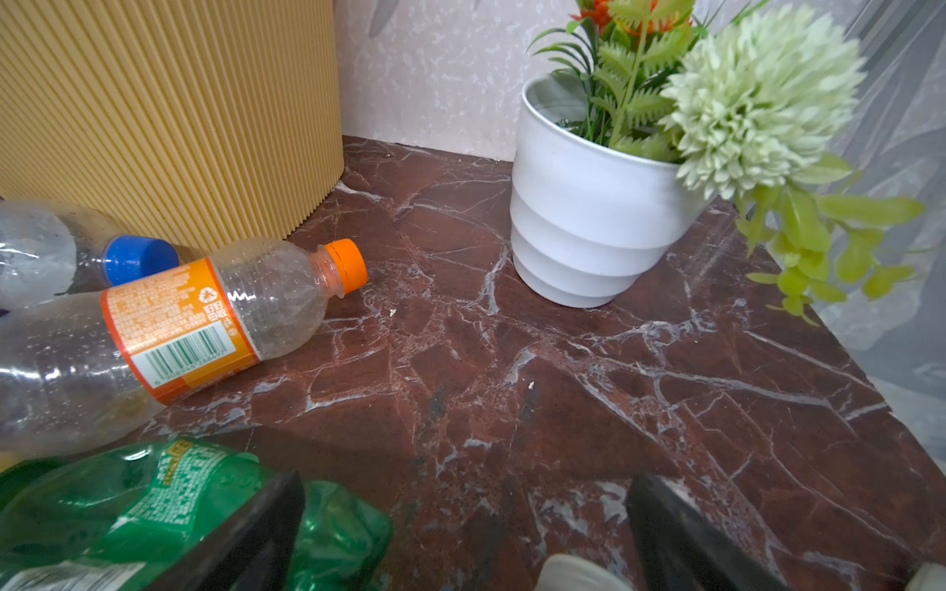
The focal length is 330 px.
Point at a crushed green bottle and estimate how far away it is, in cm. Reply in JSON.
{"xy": [103, 518], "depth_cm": 11.8}
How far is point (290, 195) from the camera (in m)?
0.257
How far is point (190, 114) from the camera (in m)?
0.176
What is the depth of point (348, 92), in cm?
39.5
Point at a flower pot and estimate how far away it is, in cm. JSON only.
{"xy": [602, 208], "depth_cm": 17.4}
